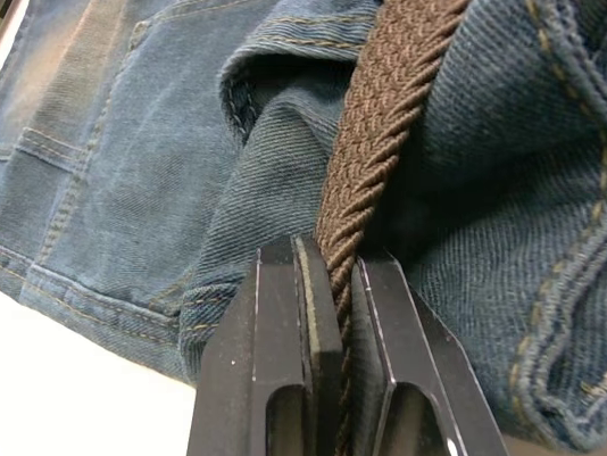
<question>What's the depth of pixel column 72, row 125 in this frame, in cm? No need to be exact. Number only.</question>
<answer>26</answer>
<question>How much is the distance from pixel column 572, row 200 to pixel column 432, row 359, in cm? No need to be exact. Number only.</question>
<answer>4</answer>
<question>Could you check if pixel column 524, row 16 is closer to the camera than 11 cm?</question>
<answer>Yes.</answer>
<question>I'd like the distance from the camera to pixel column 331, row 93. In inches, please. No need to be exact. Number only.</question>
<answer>4</answer>
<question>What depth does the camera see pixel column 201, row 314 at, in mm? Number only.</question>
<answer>107</answer>
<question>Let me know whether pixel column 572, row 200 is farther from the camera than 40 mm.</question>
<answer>Yes.</answer>
